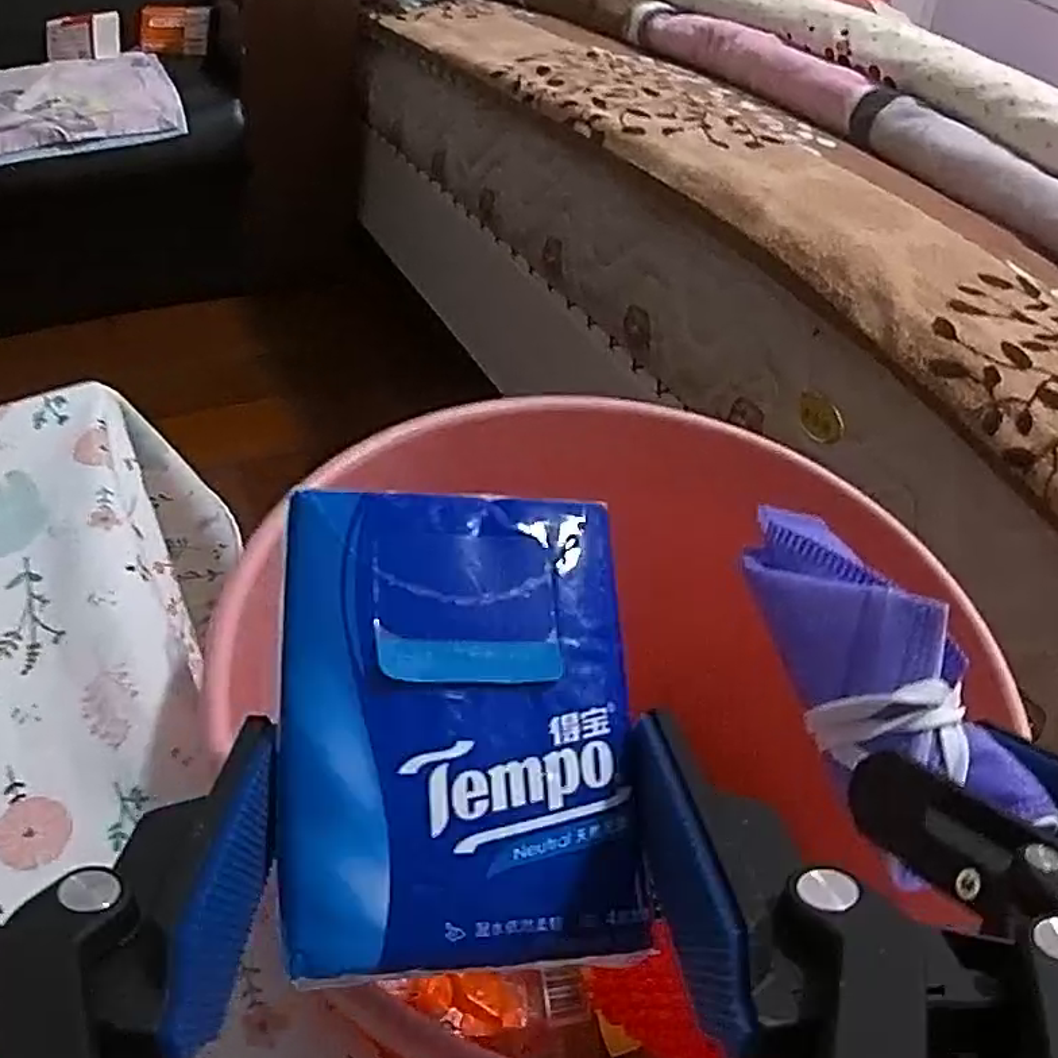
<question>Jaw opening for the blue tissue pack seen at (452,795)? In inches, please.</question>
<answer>2.0 inches</answer>
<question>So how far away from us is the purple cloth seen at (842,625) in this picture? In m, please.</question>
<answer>Roughly 0.160 meters.</answer>
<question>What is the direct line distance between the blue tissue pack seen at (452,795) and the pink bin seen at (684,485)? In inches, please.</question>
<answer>Just about 7.8 inches.</answer>
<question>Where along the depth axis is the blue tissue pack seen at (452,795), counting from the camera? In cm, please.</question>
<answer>It's roughly 10.7 centimeters from the lens.</answer>
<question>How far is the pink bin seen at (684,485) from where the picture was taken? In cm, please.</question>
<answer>It's about 28.2 centimeters away.</answer>
